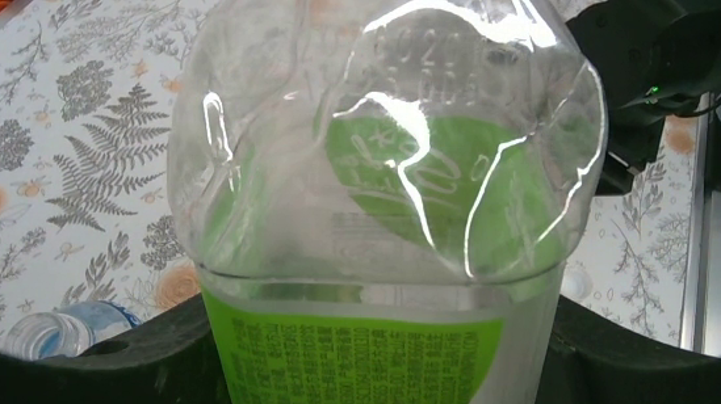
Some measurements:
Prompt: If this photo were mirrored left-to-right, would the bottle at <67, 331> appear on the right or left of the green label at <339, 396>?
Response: right

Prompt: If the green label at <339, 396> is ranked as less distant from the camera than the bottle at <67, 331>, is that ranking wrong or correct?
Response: correct

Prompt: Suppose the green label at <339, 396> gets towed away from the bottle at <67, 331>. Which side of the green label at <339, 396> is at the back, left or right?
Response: left

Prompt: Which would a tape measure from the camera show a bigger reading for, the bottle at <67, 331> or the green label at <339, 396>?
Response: the bottle

